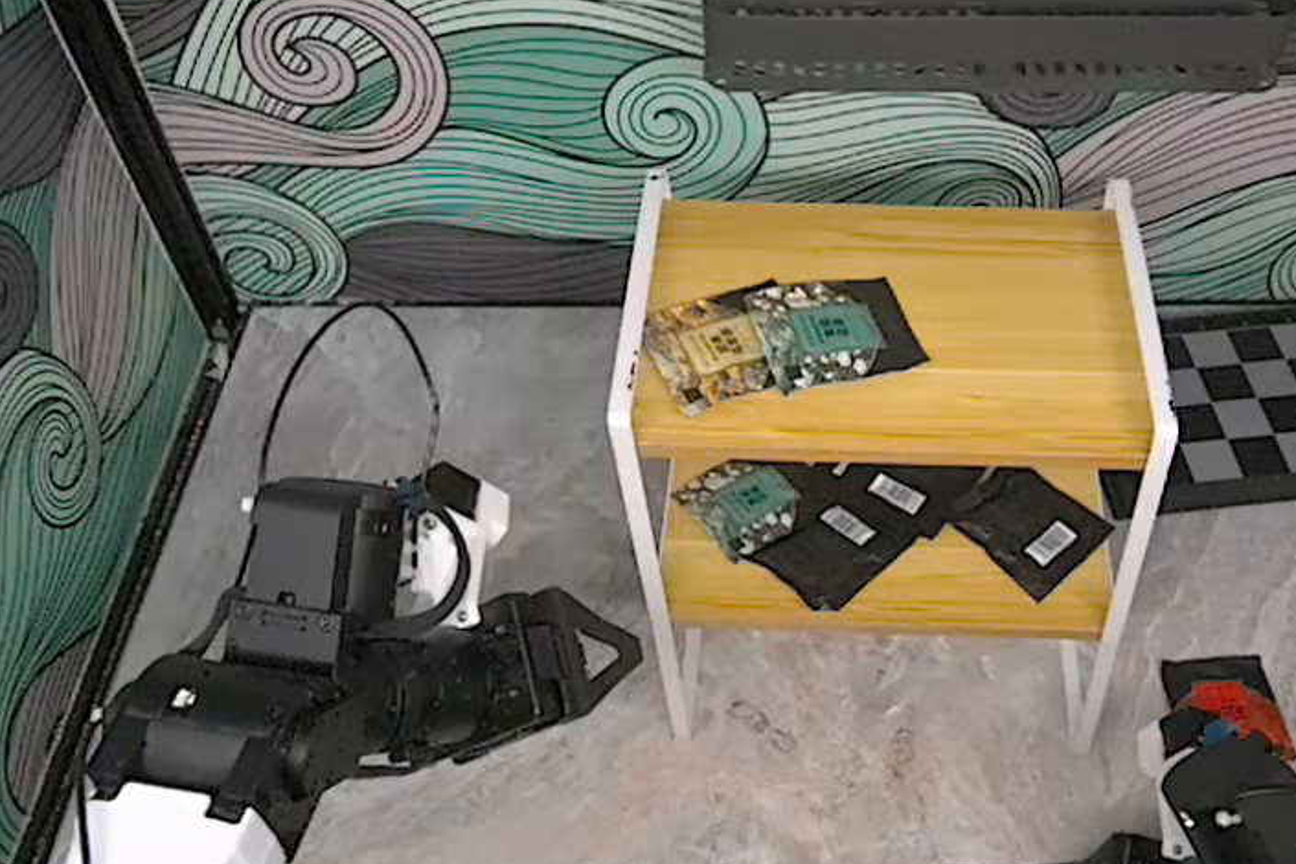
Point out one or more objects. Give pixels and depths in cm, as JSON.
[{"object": "yellow oolong tea bag", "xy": [708, 350], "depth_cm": 74.3}, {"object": "black tea bag", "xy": [1035, 526], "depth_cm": 87.7}, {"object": "checkerboard calibration mat", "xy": [1258, 401], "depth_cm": 111.8}, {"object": "green jasmine tea bag", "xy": [745, 506], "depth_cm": 88.6}, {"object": "black tea bag", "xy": [997, 506], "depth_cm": 88.6}]
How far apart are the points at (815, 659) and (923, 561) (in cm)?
18.0
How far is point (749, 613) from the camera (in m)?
0.847
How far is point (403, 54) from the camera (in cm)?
108.9
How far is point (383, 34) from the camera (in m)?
1.072
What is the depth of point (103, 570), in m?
1.084
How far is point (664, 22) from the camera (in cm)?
106.5
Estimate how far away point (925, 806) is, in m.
0.931
